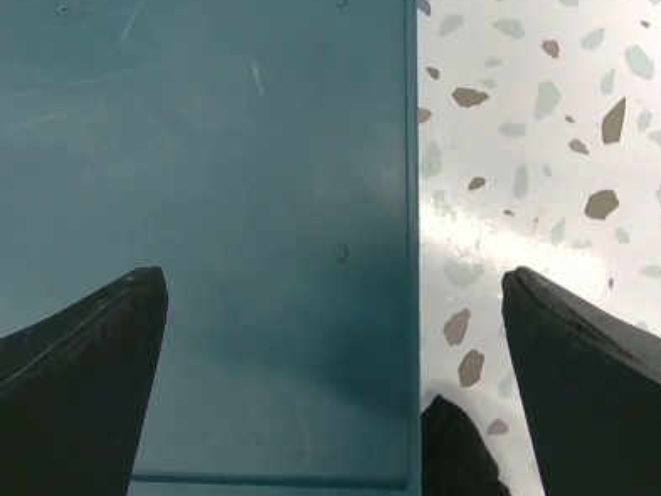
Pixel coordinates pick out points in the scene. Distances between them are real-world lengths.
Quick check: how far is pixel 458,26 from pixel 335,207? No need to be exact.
8 inches
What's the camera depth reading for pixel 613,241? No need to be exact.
14 inches
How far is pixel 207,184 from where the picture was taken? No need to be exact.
8 inches
